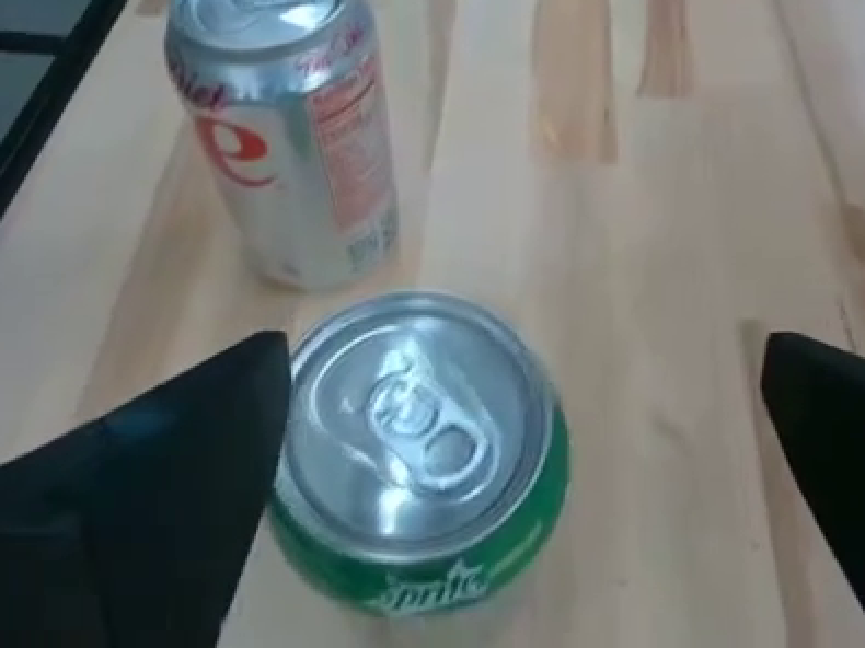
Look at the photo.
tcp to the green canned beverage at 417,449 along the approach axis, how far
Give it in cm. About 1.8 centimeters along the axis.
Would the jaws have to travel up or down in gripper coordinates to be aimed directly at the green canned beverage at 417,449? Shift down.
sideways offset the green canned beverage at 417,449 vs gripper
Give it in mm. Probably 22 millimeters left.
